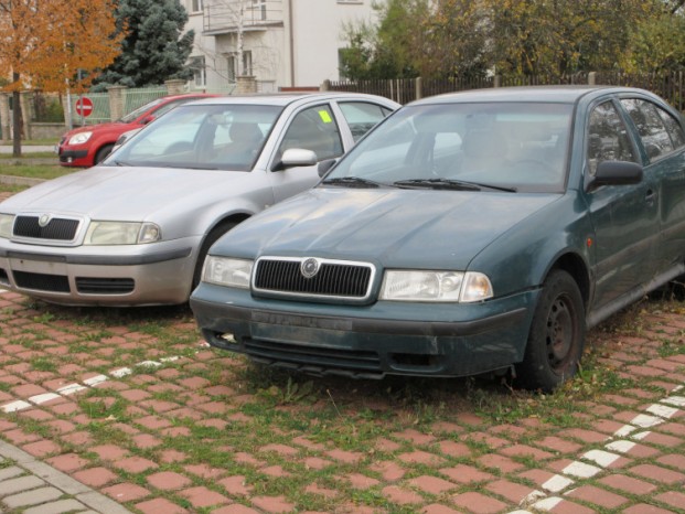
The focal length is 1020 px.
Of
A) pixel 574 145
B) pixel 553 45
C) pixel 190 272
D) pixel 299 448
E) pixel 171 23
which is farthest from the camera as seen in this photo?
pixel 171 23

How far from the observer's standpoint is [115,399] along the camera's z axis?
18.8 ft

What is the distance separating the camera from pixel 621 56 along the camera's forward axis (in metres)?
24.7

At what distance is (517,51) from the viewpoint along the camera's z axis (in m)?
24.3

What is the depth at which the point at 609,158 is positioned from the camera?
253 inches

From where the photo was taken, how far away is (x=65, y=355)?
6673 mm

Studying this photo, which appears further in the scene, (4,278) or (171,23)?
(171,23)

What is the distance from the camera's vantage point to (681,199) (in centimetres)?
718

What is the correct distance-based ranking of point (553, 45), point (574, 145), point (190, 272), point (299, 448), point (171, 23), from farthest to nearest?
point (171, 23) → point (553, 45) → point (190, 272) → point (574, 145) → point (299, 448)

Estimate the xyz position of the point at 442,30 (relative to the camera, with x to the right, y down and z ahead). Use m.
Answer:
(2.54, -5.74, 25.76)

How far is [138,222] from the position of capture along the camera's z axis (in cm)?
712

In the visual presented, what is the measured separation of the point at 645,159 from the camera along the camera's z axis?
687 cm

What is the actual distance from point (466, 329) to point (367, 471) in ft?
2.80

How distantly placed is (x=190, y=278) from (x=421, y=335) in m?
2.84

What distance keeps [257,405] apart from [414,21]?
27.6 metres

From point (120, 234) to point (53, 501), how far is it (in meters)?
3.08

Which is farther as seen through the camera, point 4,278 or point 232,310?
point 4,278

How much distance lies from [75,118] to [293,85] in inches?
375

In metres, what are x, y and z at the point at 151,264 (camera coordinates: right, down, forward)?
(-1.33, 0.05, 7.11)

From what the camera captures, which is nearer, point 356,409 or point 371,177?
point 356,409

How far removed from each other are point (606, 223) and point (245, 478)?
279 centimetres

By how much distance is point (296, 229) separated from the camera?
18.6 ft

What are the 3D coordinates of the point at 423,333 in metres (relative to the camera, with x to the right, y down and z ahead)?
(0.39, 0.37, 4.93)
